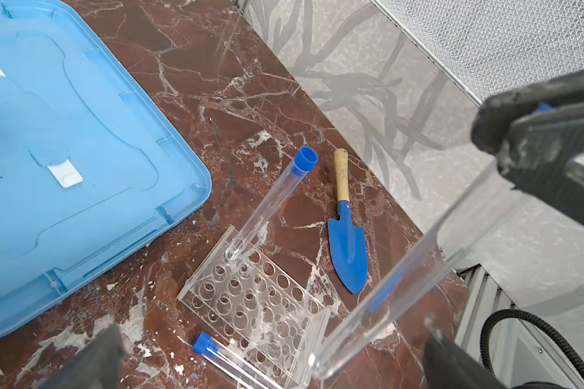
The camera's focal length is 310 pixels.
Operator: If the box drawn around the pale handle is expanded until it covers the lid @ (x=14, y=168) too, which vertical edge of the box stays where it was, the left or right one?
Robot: Right
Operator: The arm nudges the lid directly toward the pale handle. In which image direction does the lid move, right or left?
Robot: Right
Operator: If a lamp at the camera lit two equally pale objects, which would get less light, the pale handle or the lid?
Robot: The pale handle
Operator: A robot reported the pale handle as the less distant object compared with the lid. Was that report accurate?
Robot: No
